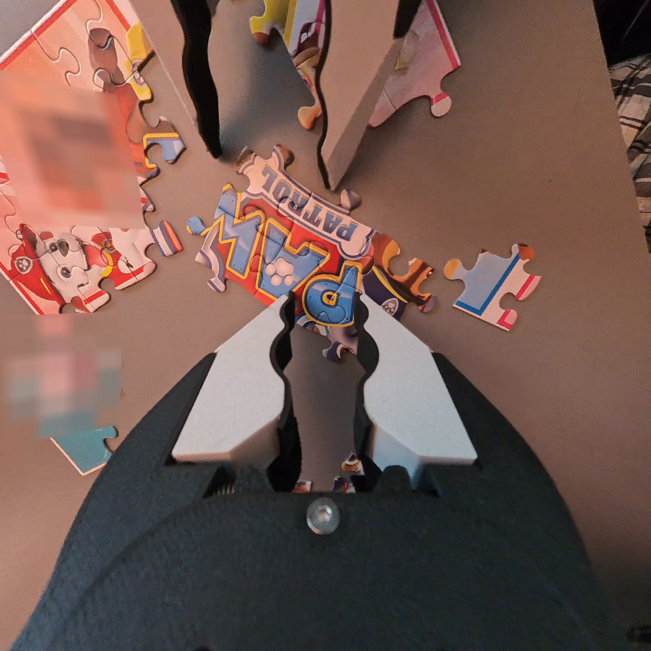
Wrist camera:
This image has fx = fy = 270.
Estimate the camera's range to the point at (440, 13). Give it in inches. No need to be exact. Digits only.
=> 5
Need the camera-distance difference: the point at (633, 156) minus the point at (290, 190). Give it in inches. No need to be exact. Digits only.
=> 3
Estimate the camera's range to the point at (512, 367). Give it in inches. No need to be exact. Digits only.
=> 6
how much further is the point at (509, 344) than the point at (216, 74) from the cam
Give it in inches. No need to be exact. Digits only.
=> 1
Kindly provide the distance between the point at (290, 190) and the point at (509, 344). Give it in inches. No need to be exact. Digits only.
=> 6
Guess how far the point at (476, 115) is from the lens. Give it in inches. No need to be exact. Digits only.
=> 5
What's the as-the-crow-flies distance from the point at (512, 367) to the point at (633, 156)? Give it in inches. No need to be exact. Digits only.
=> 9
